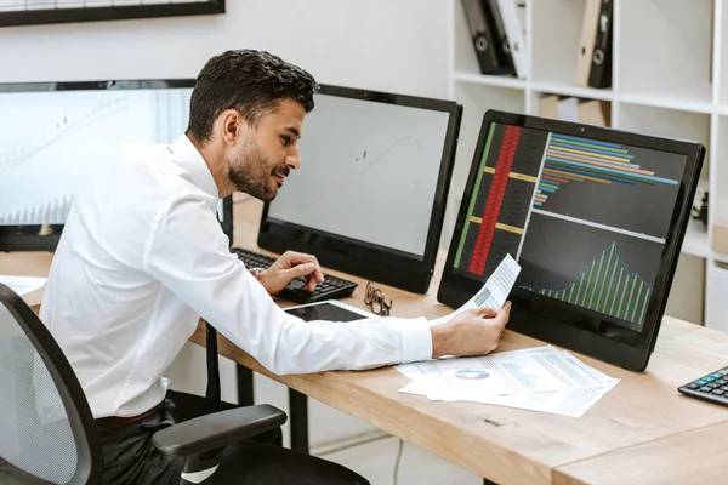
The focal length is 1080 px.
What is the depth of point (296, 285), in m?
2.254
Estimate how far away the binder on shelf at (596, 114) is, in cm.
311.3
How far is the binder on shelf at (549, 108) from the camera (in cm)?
322.5
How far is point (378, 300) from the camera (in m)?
2.207
